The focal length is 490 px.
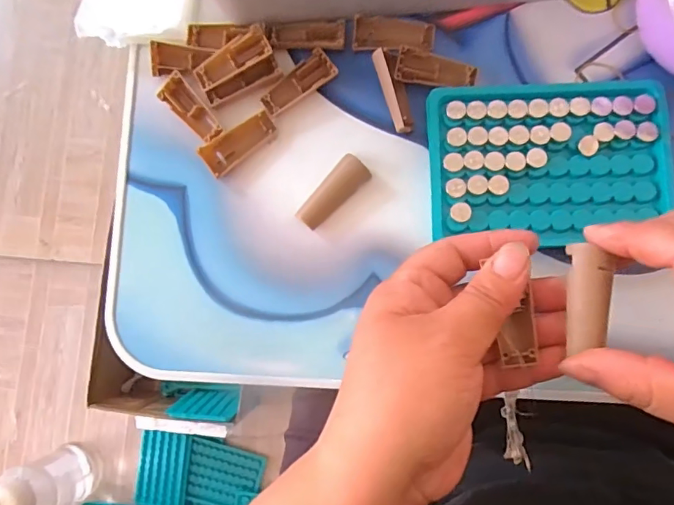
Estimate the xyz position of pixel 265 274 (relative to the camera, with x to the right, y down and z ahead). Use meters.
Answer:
(-0.044, 0.014, 0.297)

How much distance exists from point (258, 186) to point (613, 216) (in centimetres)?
20.6

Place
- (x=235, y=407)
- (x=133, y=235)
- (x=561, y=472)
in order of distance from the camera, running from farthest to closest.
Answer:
(x=235, y=407), (x=133, y=235), (x=561, y=472)

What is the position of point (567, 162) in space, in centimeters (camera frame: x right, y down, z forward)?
(13.1, -5.1, 27.7)

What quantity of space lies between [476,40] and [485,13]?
0.02 metres

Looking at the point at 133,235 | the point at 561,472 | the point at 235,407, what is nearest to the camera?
the point at 561,472

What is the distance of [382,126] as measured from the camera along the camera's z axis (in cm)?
30.4

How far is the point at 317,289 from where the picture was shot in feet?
0.96

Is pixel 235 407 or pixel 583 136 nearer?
pixel 583 136

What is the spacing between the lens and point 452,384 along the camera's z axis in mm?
182

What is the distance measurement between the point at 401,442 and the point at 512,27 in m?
0.26

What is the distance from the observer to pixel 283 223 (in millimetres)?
300

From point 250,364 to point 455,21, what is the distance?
0.816 ft

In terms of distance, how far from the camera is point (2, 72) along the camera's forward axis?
893 millimetres

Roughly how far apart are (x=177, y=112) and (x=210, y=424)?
0.50 metres

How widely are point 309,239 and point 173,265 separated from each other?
0.09 m

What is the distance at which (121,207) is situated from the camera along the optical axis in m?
0.30

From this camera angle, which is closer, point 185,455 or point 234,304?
point 234,304

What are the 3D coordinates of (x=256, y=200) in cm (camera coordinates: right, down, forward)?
(-5.0, -3.2, 30.2)

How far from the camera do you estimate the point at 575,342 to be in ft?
0.67

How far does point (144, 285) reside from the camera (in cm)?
29.9

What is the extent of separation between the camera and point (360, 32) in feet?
0.99

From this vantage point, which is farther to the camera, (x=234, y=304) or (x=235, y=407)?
(x=235, y=407)
